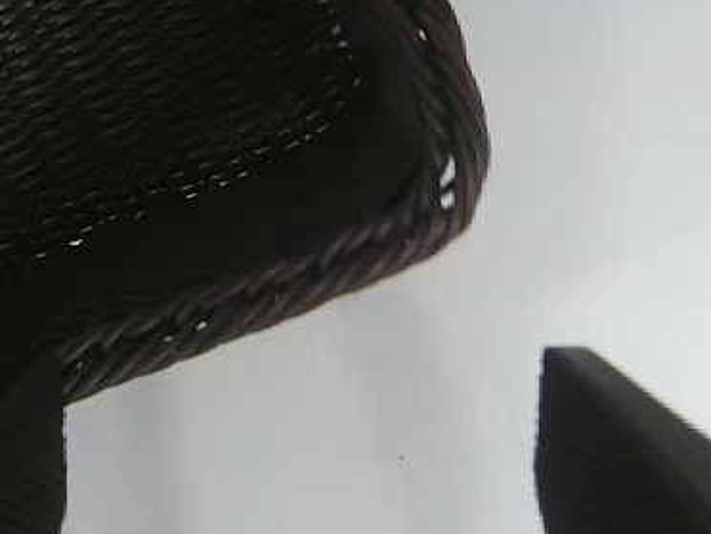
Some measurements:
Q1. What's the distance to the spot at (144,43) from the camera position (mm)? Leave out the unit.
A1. 350

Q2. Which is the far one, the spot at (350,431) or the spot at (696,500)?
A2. spot at (350,431)

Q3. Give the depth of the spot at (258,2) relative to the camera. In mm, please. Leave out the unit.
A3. 340

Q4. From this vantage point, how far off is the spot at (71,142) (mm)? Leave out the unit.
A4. 357

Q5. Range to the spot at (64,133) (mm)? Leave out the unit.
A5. 357

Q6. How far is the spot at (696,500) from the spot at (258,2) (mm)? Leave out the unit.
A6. 284

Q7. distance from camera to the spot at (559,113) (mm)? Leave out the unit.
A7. 344

